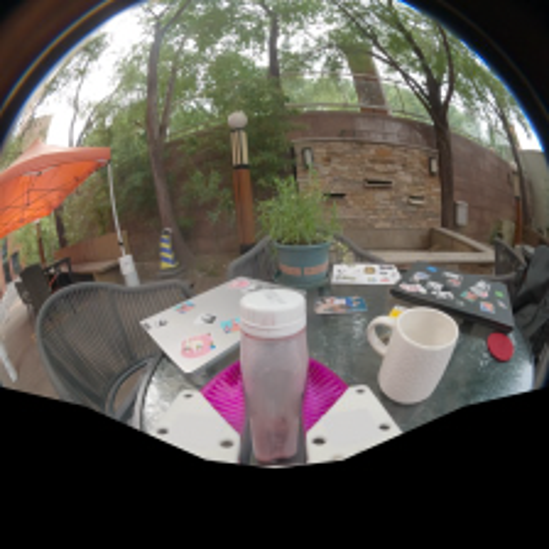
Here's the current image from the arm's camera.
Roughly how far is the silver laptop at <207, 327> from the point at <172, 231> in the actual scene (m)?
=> 2.68
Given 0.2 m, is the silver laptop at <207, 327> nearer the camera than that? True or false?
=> False
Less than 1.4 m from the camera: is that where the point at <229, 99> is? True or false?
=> False
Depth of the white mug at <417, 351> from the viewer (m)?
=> 0.16
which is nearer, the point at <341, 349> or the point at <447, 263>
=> point at <341, 349>
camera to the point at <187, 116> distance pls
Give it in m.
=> 2.37
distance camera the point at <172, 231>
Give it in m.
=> 2.63
